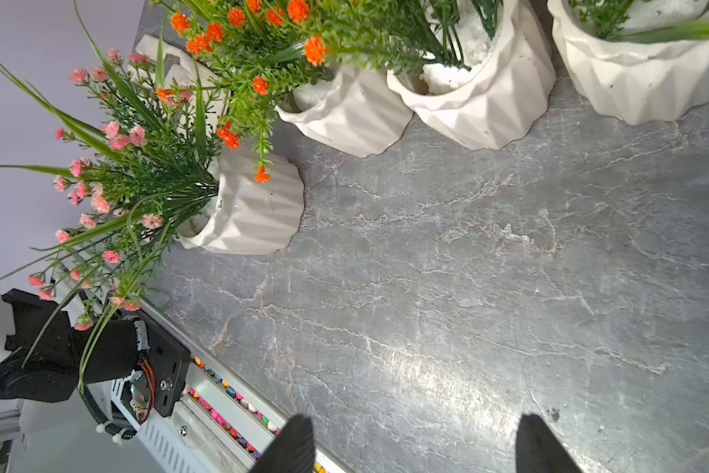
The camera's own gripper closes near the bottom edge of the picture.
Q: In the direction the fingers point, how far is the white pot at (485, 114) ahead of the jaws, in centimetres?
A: 16 cm.
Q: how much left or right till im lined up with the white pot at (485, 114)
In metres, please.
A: 0.04 m to the right.
